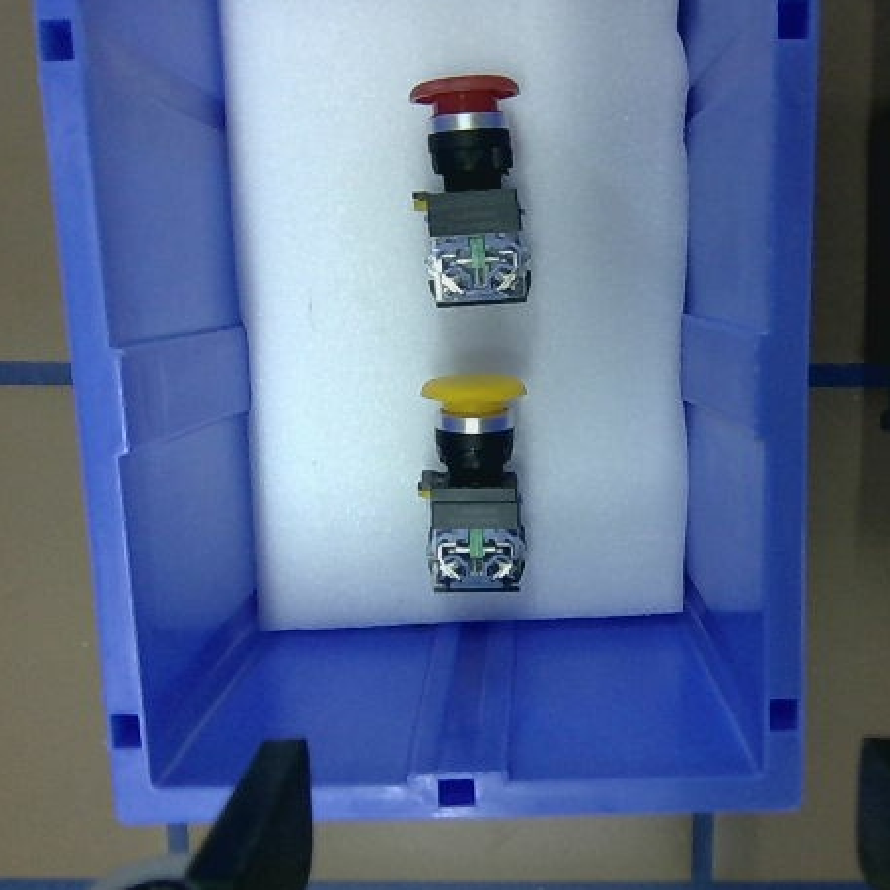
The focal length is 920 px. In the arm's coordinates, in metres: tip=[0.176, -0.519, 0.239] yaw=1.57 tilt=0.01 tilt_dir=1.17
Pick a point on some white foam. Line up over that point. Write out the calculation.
White foam: at (330, 36)
Spot straight below the gripper: (550, 513)
Offset right in the image ≈ -0.078 m
Offset up in the image ≈ 0.182 m
Image right, in the arm's axes = (cos(yaw), sin(yaw)) = (cos(1.57), sin(1.57)) = (0.001, 1.000)
Image up, in the arm's axes = (-sin(yaw), cos(yaw)) = (-1.000, 0.001)
Move = offset right · image right + offset up · image up = -0.078 · (0.001, 1.000) + 0.182 · (-1.000, 0.001) = (-0.182, -0.078) m
New position = tip + move = (0.176, -0.519) + (-0.182, -0.078) = (-0.006, -0.597) m
Length of the move = √((-0.182)² + (-0.078)²) = 0.198 m
Lined up before the move (within 0.02 m)? 0.198 ≥ 0.02, so no
